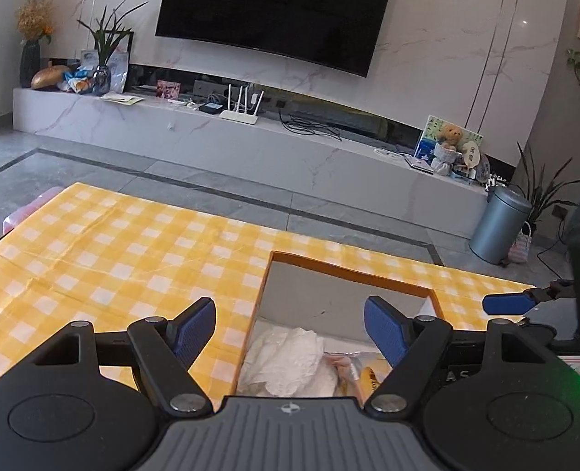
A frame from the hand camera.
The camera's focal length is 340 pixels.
What's the depth to the point at [81, 17]? I need it in centimetres.
=> 151
Range to the yellow checked tablecloth at pixel [105, 250]? I need it in centimetres. If it isn't there, say "N/A".
=> 47
How far are the point at [524, 213] and the point at [185, 205] from each other? I need it in centimetres.
=> 166
Along the viewing direction, how far away is the orange-rimmed box at pixel [347, 276]? I need it in centimetres. If it isn't there, say "N/A".
=> 39
